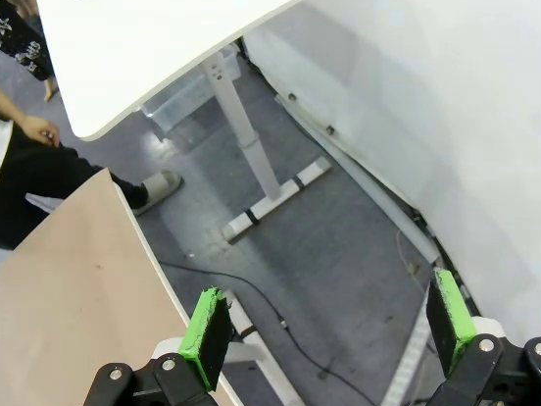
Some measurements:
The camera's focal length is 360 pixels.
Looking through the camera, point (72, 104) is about 57.2 centimetres away.
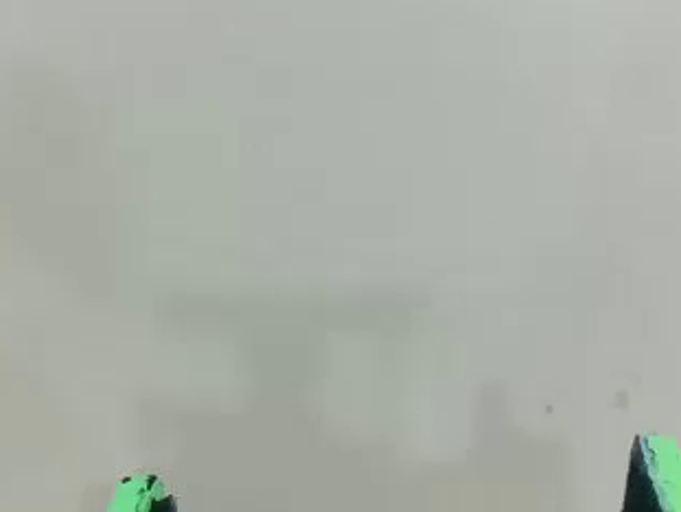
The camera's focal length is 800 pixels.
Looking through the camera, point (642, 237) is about 26.8 centimetres away.
